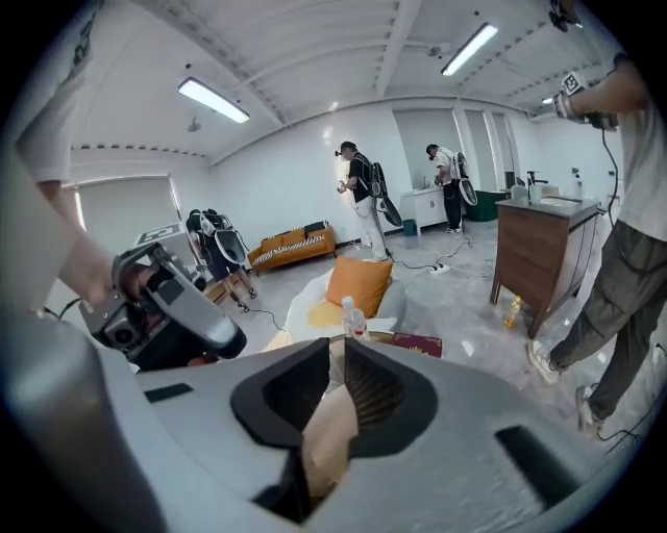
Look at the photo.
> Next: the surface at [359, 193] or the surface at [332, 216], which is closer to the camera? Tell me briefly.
Going with the surface at [359, 193].
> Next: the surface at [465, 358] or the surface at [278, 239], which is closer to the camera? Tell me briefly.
Going with the surface at [465, 358].
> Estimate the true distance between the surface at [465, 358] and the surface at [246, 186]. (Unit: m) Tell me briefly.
Approximately 4.29 m.
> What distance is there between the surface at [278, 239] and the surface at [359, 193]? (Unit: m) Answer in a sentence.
The distance is about 2.09 m.
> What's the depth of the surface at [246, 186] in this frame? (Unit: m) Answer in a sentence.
That's 3.06 m.
